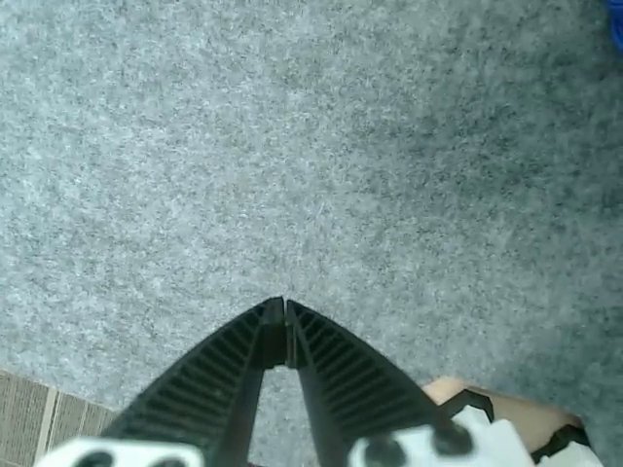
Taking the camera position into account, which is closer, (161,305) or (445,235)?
(445,235)

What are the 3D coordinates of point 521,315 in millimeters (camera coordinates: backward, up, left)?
(-209, -39, -100)

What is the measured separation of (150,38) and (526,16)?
16.1 centimetres

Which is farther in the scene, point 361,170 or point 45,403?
point 45,403

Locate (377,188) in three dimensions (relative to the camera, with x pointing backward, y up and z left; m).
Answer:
(-0.202, 0.021, -0.031)

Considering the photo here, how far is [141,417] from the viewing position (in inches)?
3.30

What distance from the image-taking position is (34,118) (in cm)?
21.3

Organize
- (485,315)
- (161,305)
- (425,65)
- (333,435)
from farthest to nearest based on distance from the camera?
(161,305) → (485,315) → (425,65) → (333,435)

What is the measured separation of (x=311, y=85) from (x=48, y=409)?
132.2 centimetres

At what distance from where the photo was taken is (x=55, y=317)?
238mm

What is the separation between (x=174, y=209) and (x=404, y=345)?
13.2cm

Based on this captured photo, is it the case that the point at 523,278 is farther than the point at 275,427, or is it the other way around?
the point at 275,427

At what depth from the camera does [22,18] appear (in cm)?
20.1

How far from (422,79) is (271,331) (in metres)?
0.13

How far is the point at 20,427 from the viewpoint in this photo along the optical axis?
1.22m

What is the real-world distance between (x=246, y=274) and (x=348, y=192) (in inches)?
2.60

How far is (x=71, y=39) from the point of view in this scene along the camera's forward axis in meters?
0.20

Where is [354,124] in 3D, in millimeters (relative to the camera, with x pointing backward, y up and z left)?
(-196, 49, -20)

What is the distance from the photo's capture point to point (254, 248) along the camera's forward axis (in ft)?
0.71

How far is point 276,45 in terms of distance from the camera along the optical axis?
7.57 inches

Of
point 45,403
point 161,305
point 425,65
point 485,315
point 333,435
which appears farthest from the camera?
point 45,403

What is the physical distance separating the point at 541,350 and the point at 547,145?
3.83 inches

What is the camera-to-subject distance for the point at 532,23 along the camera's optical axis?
0.18 meters
